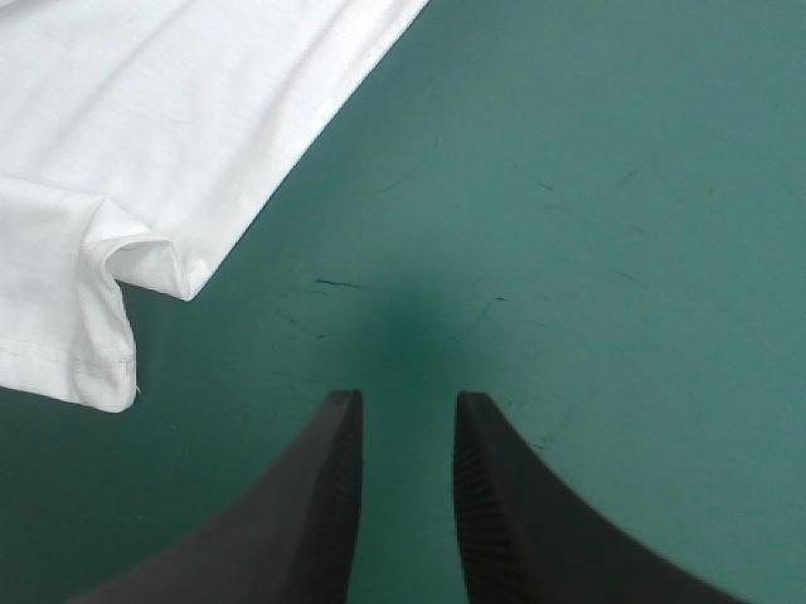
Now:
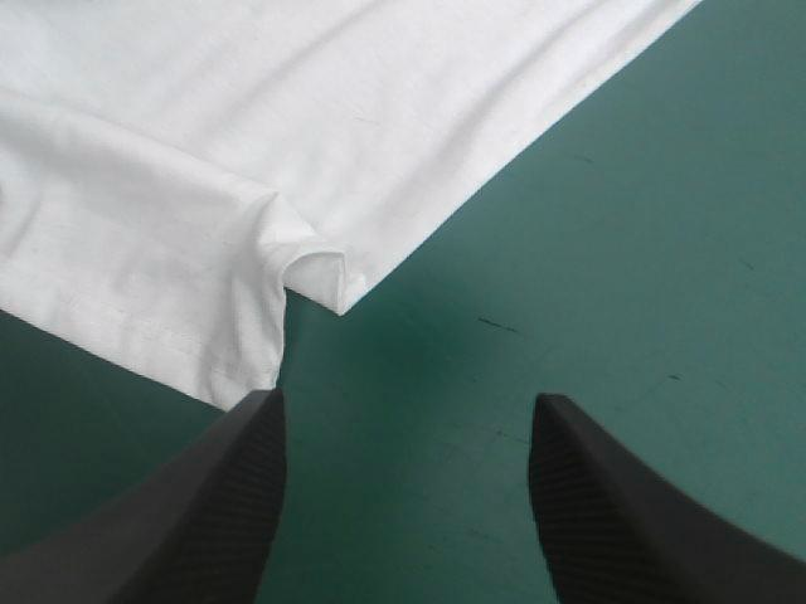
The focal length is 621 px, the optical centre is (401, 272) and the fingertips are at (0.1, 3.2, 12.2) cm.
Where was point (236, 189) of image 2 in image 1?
[65, 202]
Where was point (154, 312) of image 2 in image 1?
[18, 330]
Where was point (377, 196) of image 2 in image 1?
[203, 187]
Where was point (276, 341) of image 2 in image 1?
[123, 332]
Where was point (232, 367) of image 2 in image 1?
[90, 365]
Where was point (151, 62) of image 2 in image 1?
out of view
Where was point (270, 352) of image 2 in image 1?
[120, 344]
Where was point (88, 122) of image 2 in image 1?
out of view
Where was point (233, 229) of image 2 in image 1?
[72, 240]
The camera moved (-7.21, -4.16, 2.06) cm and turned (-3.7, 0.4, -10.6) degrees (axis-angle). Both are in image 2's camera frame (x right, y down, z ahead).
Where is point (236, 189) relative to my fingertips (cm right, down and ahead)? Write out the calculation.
Match in image 1: (65, 202)
Lens distortion: small
With the camera's turn undone = (65, 202) rotated by (3.7, -0.4, 10.6) degrees = (78, 99)
Disparity in x = 78 − 236 = -158 px
Pixels from centre = 78 − 401 = -323 px
Depth = (focal length × move right − pixels from centre × move ahead) ÷ disparity = (621 × (-7.21) − (-323) × 2.06) ÷ (-158) = (-4477.41 − (-665.38)) ÷ (-158) = -3812.03 ÷ (-158) = 24.1 cm
Right of the camera = (x − centre x) × depth ÷ focal length = (236 − 401) × 24.1 ÷ 621 = -6.4 cm
Down from the camera = (y − centre y) × depth ÷ focal length = (189 − 272) × 24.1 ÷ 621 = -3.2 cm
From the fingertips = (right, down, depth) − fingertips = (-6.4, -3.2, 24.1) − (0.1, 3.2, 12.2) = (-6.5, -6.4, 11.9) cm
Between the fingers? no
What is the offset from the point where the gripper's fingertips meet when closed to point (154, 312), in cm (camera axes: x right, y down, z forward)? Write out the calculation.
Match in image 1: (18, 330)
Lens distortion: small
With the camera's turn undone = (18, 330) rotated by (3.7, -0.4, 10.6) degrees = (12, 218)
Disparity in x = 12 − 154 = -142 px
Pixels from centre = 12 − 401 = -389 px
Depth = (focal length × move right − pixels from centre × move ahead) ÷ disparity = (621 × (-7.21) − (-389) × 2.06) ÷ (-142) = (-4477.41 − (-801.34)) ÷ (-142) = -3676.07 ÷ (-142) = 25.9 cm
Right of the camera = (x − centre x) × depth ÷ focal length = (154 − 401) × 25.9 ÷ 621 = -10.3 cm
Down from the camera = (y − centre y) × depth ÷ focal length = (312 − 272) × 25.9 ÷ 621 = 1.7 cm
From the fingertips = (right, down, depth) − fingertips = (-10.3, 1.7, 25.9) − (0.1, 3.2, 12.2) = (-10.4, -1.5, 13.7) cm
Between the fingers? no
